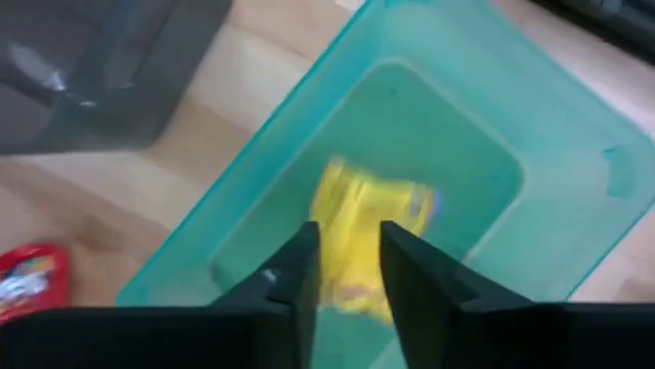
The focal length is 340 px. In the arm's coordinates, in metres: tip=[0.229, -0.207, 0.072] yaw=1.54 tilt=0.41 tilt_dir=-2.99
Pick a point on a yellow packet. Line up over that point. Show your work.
Yellow packet: at (360, 241)
Spot straight below the gripper: (356, 229)
Offset right in the image: about 0.002 m
Offset up in the image: about -0.005 m
Image right, in the arm's axes = (cos(yaw), sin(yaw)) = (cos(1.54), sin(1.54)) = (0.031, 1.000)
Image up, in the arm's axes = (-sin(yaw), cos(yaw)) = (-1.000, 0.031)
Move = offset right * image right + offset up * image up = 0.002 * (0.031, 1.000) + (-0.005) * (-1.000, 0.031) = (0.005, 0.002) m
Goal = tip + move = (0.229, -0.207) + (0.005, 0.002) = (0.234, -0.205) m
Length of the move = sqrt(0.005^2 + 0.002^2) = 0.005 m
Lined up already (within 0.02 m)? 0.005 < 0.02, so yes
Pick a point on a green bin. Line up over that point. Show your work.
Green bin: at (558, 145)
Spot straight below the gripper: (356, 229)
Offset right in the image: about 0.113 m
Offset up in the image: about 0.043 m
Image right, in the arm's axes = (cos(yaw), sin(yaw)) = (cos(1.54), sin(1.54)) = (0.031, 1.000)
Image up, in the arm's axes = (-sin(yaw), cos(yaw)) = (-1.000, 0.031)
Move = offset right * image right + offset up * image up = 0.113 * (0.031, 1.000) + 0.043 * (-1.000, 0.031) = (-0.039, 0.114) m
Goal = tip + move = (0.229, -0.207) + (-0.039, 0.114) = (0.190, -0.093) m
Length of the move = sqrt((-0.039)^2 + 0.114^2) = 0.120 m
Lined up already (within 0.02 m)? 0.120 >= 0.02, so no
